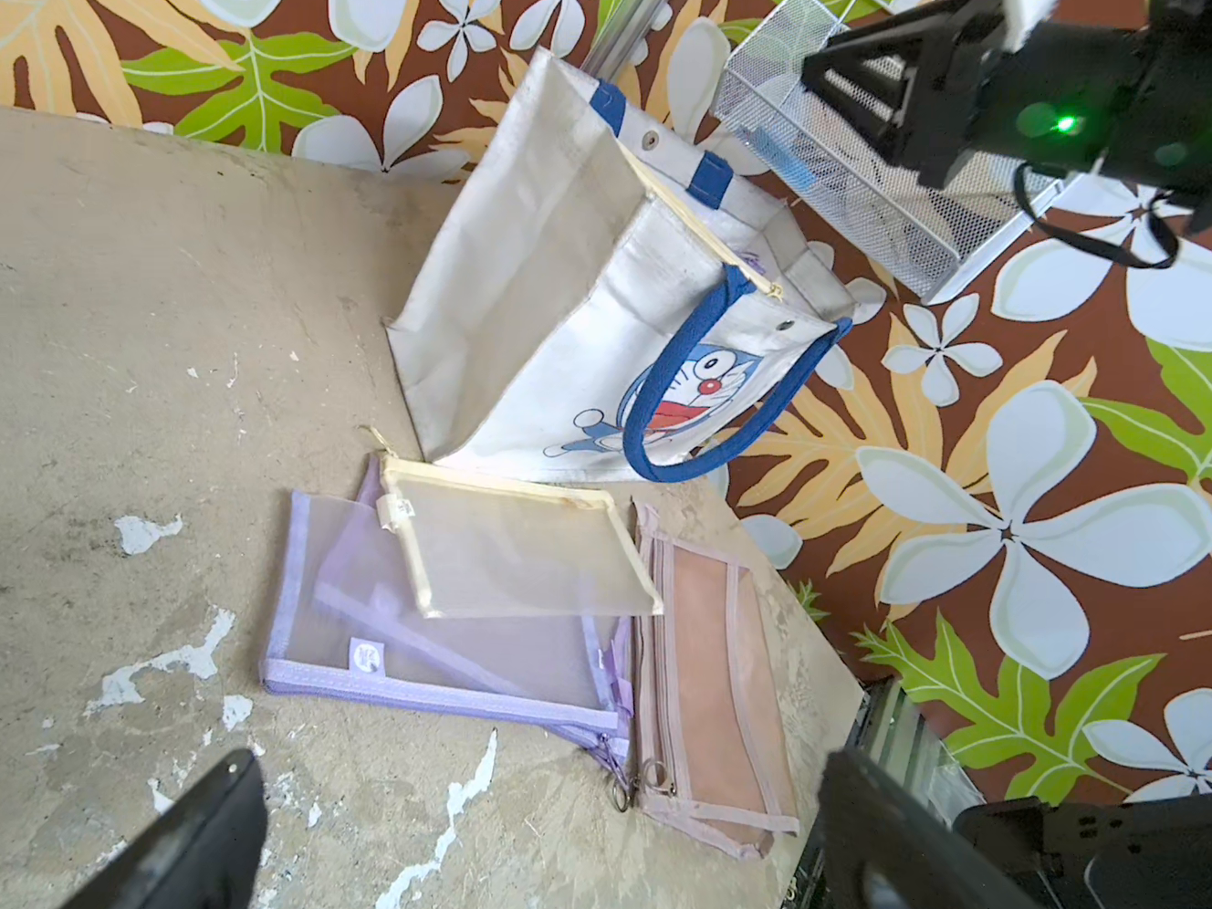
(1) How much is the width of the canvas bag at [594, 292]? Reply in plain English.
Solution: My estimate is 0.299 m.
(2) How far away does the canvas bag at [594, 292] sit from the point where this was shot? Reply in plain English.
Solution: 0.363 m or so.
